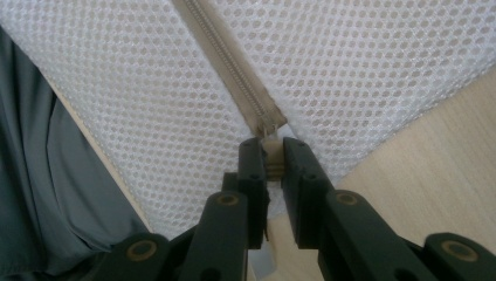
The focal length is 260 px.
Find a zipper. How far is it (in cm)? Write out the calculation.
Location: (234, 75)
Edges: (216, 71), (242, 53)
Span in the image = sqrt((242 - 216)^2 + (71 - 53)^2) = 32 px
Actual span ≈ 1.5 cm
Depth = focal length * actual span / span in the image = 260 * 1.5 / 32 = 12.2 cm
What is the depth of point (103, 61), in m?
0.124
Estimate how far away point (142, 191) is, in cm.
13.6
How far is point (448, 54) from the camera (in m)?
0.112
